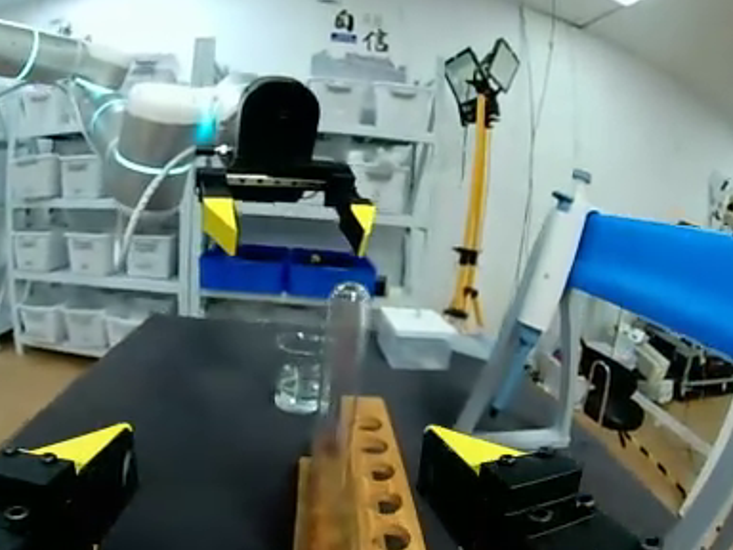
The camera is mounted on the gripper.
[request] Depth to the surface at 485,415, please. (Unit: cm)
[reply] 49.9
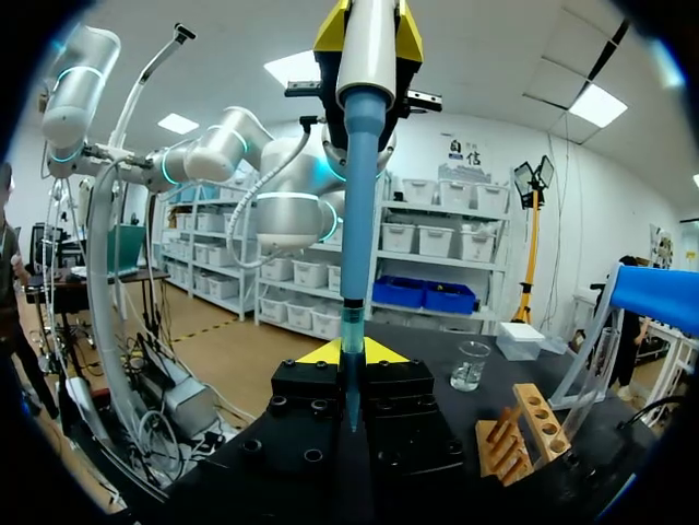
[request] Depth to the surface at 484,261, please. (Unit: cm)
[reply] 166.5
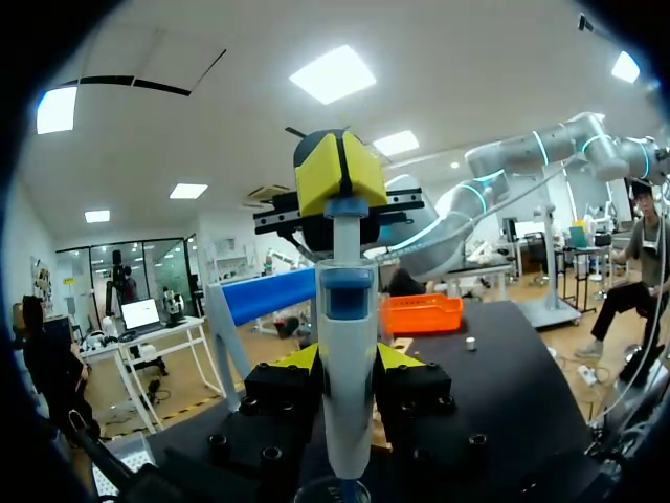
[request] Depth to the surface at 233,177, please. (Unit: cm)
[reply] 312.3
